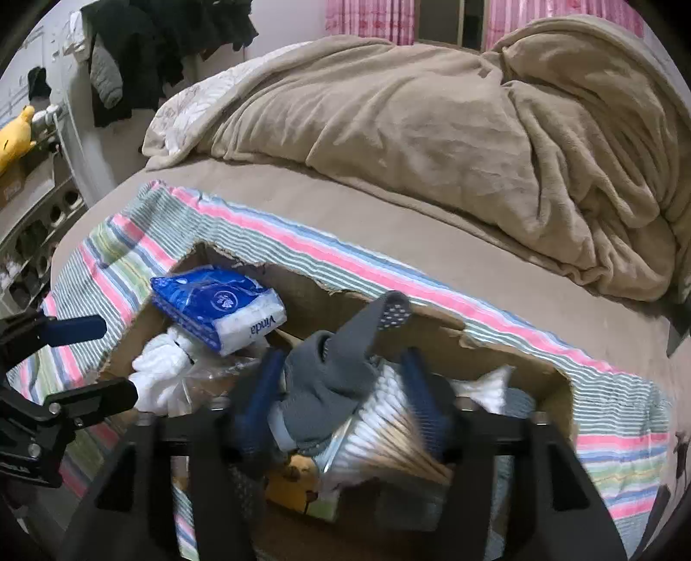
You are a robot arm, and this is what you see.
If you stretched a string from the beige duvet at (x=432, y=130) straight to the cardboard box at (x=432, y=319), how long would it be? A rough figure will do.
About 27 centimetres.
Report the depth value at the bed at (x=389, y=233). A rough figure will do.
About 32 centimetres.
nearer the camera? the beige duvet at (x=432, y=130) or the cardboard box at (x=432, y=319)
The cardboard box.
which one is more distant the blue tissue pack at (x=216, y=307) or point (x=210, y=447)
The blue tissue pack at (x=216, y=307).
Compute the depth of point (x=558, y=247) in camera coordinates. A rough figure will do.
About 26 centimetres.
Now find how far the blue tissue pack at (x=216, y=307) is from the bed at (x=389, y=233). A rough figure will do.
About 24 centimetres.
